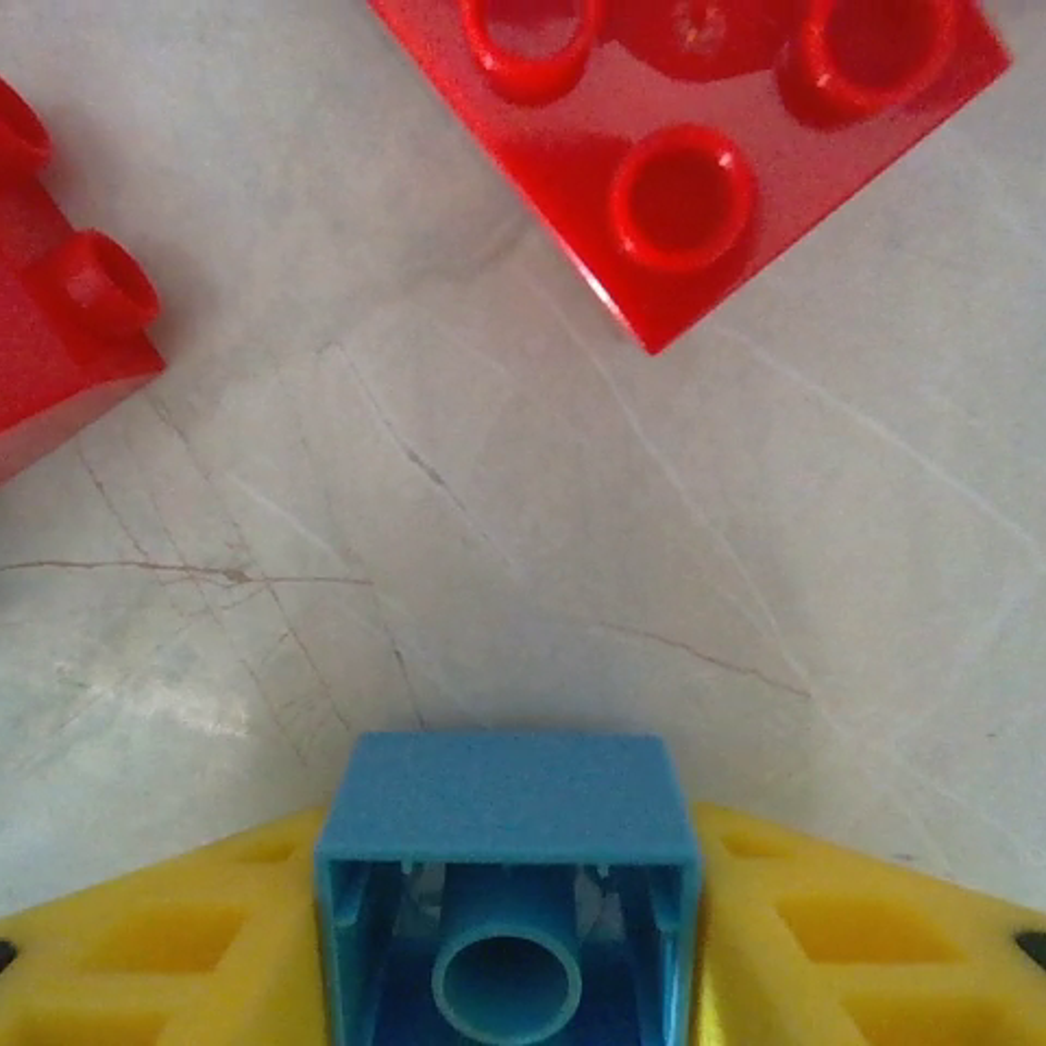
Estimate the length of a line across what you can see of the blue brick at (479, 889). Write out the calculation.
Actual size ≈ 3.2 cm
Endpoints: (317, 889), (698, 889)
Size in pixels = 698 - 317 = 381 px
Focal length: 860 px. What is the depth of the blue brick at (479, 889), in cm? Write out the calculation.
Depth = focal length · actual size / size in pixels = 860 · 3.2 / 381 = 7.2 cm
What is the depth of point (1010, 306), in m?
0.080
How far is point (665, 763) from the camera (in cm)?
8.4
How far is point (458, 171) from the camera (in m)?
0.079
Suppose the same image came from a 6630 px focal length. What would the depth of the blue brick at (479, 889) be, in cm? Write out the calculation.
Depth = focal length · actual size / size in pixels = 6630 · 3.2 / 381 = 55.7 cm
